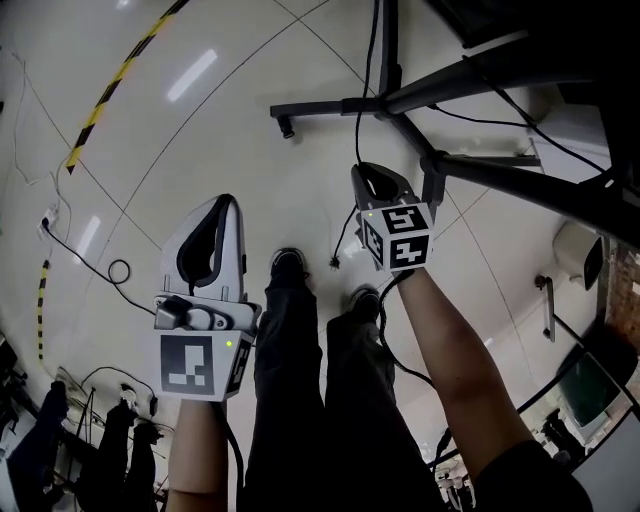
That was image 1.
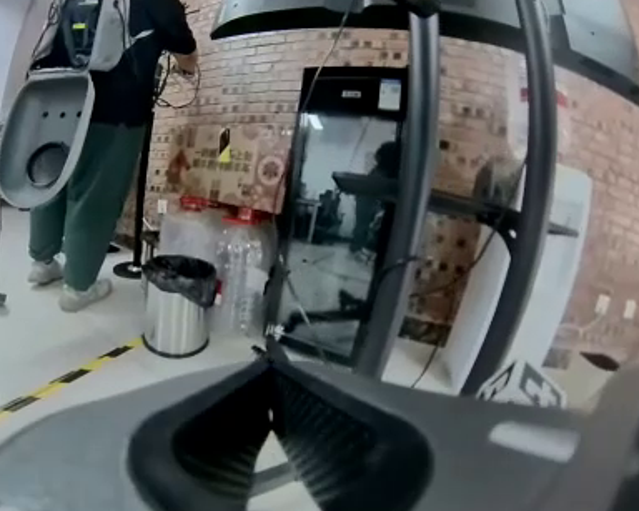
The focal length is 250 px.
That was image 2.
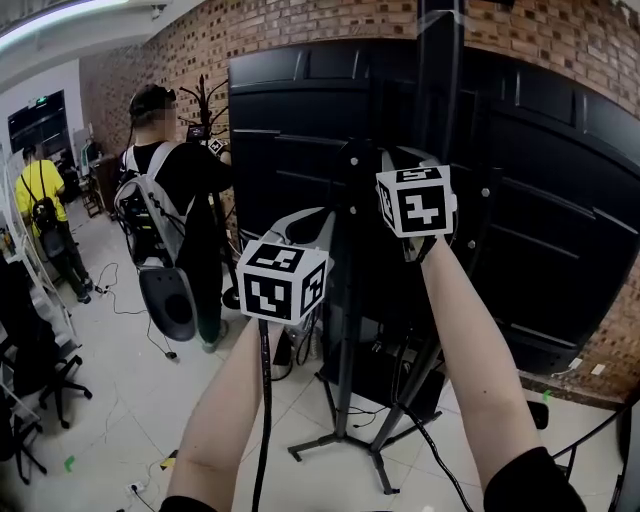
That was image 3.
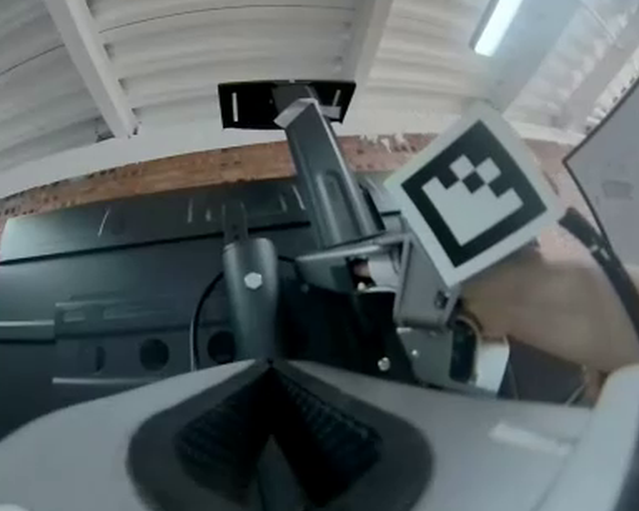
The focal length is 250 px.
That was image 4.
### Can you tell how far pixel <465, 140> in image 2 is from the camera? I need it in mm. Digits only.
1011

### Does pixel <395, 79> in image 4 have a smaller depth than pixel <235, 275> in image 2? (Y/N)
N

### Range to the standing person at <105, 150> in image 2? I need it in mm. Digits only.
595

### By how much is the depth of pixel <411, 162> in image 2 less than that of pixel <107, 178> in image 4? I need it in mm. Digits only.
605

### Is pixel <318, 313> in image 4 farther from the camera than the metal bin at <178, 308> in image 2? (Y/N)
N

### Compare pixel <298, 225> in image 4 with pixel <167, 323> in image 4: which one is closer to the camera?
pixel <167, 323> in image 4

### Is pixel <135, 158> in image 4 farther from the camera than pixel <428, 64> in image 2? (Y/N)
Y

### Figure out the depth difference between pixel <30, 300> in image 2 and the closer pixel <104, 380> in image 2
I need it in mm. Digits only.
108

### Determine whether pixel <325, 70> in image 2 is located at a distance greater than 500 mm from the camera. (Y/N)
Y

